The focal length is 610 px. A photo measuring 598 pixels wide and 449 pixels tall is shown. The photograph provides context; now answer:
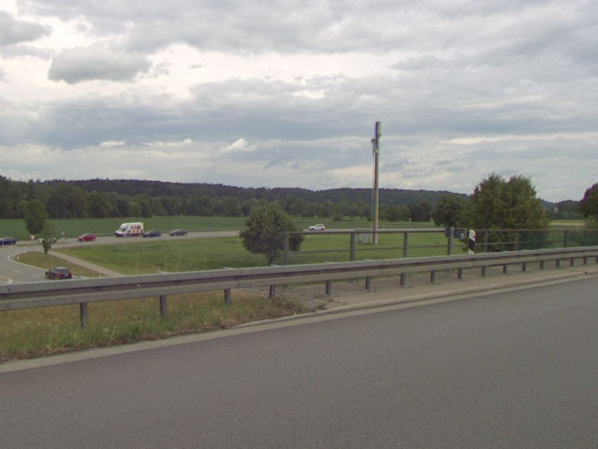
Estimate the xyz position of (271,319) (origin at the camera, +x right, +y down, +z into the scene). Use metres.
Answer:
(-0.43, 1.38, 9.30)

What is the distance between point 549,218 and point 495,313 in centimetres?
6022

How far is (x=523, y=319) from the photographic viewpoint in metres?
10.3

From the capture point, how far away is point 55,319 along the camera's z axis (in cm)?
844

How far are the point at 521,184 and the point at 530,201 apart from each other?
2111mm

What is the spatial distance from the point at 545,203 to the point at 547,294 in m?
55.7

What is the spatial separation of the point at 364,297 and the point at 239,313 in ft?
11.6

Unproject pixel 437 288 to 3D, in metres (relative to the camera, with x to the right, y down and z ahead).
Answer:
(2.89, 1.33, 13.95)

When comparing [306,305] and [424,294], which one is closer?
[306,305]

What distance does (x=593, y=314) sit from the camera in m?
11.4

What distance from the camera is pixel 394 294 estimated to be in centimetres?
1267

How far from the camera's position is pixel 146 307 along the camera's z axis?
366 inches

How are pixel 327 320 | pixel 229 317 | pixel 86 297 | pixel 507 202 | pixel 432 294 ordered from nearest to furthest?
pixel 86 297, pixel 229 317, pixel 327 320, pixel 432 294, pixel 507 202

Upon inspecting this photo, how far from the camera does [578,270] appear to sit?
2022 cm

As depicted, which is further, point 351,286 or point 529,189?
point 529,189

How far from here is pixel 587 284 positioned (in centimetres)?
1683

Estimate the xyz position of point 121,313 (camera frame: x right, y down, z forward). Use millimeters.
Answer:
(-2743, 1326, 9086)

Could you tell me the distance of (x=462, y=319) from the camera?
10193mm

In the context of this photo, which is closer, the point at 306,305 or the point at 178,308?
the point at 178,308

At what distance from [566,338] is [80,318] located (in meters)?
6.62

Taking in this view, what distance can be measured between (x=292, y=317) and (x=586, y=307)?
229 inches

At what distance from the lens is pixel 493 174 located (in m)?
69.4

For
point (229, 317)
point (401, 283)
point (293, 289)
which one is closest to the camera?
point (229, 317)
